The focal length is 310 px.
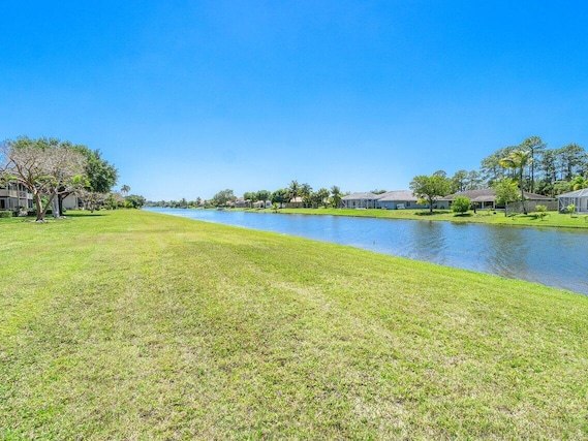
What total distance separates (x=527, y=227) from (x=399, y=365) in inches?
1424

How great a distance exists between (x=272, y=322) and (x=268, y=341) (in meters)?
0.61

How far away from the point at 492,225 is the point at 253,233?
29.8 m

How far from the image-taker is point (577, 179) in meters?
55.2

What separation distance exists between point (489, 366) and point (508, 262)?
13.3m

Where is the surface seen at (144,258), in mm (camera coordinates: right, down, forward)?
(-4697, 1209, 9657)

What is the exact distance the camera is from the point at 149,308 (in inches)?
213

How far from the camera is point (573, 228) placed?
1151 inches

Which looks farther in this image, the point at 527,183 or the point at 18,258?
the point at 527,183

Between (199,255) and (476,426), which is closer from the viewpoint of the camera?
(476,426)

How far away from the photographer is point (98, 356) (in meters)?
3.79

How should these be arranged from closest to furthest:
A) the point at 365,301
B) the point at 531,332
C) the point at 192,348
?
the point at 192,348 < the point at 531,332 < the point at 365,301

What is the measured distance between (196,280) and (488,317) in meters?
5.95

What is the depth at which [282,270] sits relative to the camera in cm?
850

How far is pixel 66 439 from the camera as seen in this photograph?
2.57 meters

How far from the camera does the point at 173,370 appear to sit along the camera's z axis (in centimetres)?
353

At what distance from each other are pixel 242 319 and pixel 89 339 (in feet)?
6.89

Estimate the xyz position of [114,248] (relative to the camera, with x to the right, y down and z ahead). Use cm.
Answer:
(-679, 107, 1165)

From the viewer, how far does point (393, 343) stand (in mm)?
4201

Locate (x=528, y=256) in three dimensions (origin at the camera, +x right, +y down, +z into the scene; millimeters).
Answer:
(12272, 1909, 15868)

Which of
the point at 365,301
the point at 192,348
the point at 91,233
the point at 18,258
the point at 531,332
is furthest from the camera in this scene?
the point at 91,233

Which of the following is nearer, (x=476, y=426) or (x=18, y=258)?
(x=476, y=426)

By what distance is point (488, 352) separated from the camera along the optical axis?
4.00 metres
